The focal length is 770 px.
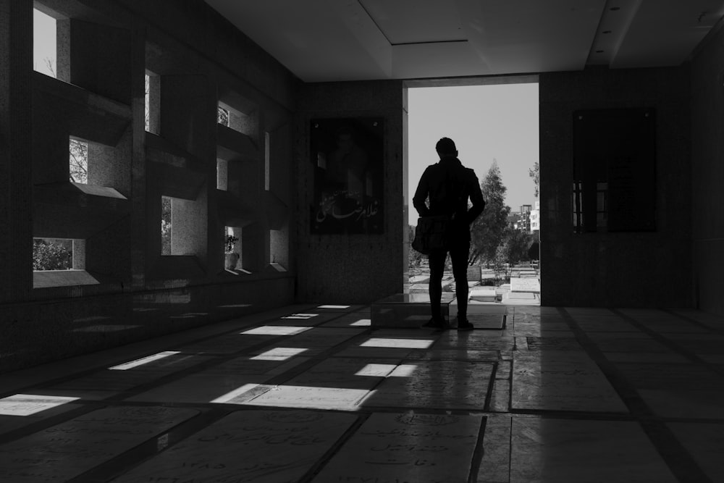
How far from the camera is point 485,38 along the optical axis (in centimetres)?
1065

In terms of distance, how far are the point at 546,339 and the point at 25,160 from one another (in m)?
4.79

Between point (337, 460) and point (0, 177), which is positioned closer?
point (337, 460)

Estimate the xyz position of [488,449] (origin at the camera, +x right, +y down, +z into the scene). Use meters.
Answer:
(0.51, 0.84, 3.12)

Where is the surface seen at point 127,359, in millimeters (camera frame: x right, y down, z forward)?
(-1842, 925, 6070)

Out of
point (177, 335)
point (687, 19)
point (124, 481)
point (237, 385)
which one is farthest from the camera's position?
point (687, 19)

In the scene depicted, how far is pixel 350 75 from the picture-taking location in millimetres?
12758

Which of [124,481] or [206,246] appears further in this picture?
[206,246]

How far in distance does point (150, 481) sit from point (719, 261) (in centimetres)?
953

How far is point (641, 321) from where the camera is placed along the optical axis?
9586mm

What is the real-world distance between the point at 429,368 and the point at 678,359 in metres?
2.02

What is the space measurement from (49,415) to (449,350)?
3386mm

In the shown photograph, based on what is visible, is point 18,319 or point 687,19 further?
point 687,19

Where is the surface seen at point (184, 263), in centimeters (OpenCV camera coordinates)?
(-203, 26, 888)

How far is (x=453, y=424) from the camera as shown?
357 centimetres

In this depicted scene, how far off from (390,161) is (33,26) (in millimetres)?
7670

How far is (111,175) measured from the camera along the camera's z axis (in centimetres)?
754

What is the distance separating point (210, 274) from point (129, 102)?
2.62 metres

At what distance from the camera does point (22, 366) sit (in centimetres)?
569

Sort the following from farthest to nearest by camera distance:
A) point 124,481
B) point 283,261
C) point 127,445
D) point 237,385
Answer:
point 283,261 → point 237,385 → point 127,445 → point 124,481

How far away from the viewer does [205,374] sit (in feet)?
16.9

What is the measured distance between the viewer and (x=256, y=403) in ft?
13.4

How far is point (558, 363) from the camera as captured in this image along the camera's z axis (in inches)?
223
